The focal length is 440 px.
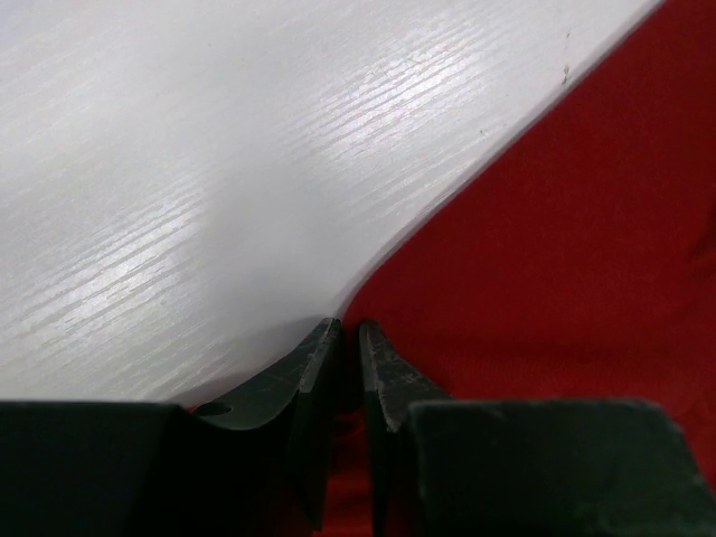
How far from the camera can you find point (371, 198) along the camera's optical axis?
141mm

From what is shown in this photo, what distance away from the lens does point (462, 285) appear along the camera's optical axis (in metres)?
0.15

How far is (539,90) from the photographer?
147 millimetres

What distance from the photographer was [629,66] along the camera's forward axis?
5.93 inches

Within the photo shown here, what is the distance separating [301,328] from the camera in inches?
5.61

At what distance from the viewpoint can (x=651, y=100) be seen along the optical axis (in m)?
0.15

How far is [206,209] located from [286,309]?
39 mm

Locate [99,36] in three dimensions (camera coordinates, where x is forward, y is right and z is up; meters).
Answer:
(0.113, -0.069, 0.062)

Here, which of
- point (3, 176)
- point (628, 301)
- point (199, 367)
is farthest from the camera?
point (628, 301)

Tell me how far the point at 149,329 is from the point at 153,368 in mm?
13

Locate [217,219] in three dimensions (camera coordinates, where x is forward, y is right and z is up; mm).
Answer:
(130, -43, 16)

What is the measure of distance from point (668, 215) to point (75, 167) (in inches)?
7.64

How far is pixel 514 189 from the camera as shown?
0.15 meters

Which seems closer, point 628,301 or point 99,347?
point 99,347

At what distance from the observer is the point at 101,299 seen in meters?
0.13

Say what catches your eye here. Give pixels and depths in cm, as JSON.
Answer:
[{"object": "red hem", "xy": [559, 224], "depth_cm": 15.1}]

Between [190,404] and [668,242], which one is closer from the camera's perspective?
[190,404]
